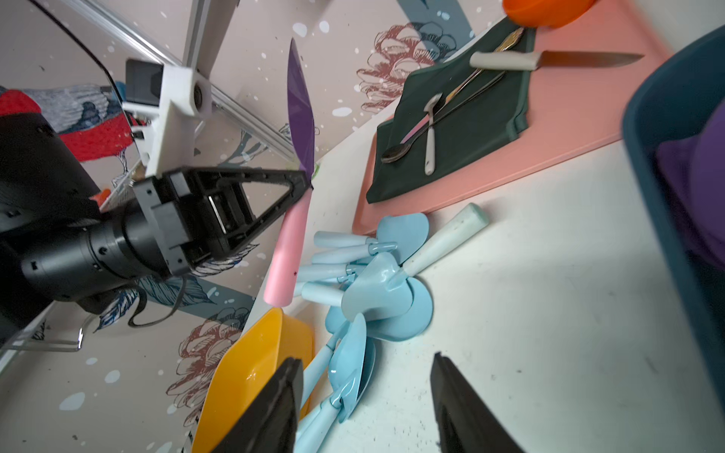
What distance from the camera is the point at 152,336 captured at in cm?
60.0

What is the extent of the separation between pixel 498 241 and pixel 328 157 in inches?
24.38

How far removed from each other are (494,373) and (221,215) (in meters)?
0.24

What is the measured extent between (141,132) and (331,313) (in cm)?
28.0

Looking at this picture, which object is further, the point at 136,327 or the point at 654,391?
the point at 136,327

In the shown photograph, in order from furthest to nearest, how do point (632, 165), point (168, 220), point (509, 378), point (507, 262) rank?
1. point (507, 262)
2. point (509, 378)
3. point (168, 220)
4. point (632, 165)

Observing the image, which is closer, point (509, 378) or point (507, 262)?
point (509, 378)

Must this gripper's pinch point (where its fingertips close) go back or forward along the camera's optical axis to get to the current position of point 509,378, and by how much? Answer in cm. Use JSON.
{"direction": "forward", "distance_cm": 9.5}

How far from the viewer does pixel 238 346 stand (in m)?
0.46

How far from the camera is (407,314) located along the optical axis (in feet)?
0.93

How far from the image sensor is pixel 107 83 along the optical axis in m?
0.63

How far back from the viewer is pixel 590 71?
0.25m

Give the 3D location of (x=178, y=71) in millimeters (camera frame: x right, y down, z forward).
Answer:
(-136, -104, 186)

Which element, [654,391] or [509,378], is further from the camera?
[509,378]

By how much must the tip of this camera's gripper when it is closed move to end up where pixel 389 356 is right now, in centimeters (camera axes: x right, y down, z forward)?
(2.8, 8.4, 18.2)

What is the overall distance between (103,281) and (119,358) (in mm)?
555

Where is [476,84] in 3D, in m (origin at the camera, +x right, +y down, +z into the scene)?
(0.164, -0.189, 0.370)

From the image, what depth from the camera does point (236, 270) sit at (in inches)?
29.19

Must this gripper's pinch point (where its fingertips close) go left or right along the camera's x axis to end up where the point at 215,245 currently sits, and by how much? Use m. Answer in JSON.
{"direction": "left", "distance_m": 0.114}

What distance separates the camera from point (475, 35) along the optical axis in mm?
488

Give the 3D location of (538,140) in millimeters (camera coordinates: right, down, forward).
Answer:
(177, -78, 258)

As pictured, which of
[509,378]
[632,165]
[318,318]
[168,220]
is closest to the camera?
[632,165]

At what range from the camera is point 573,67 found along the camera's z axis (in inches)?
10.49

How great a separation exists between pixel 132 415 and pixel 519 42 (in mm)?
970

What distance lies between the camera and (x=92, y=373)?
0.53 meters

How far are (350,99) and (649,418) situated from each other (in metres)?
0.71

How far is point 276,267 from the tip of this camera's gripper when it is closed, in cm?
14.4
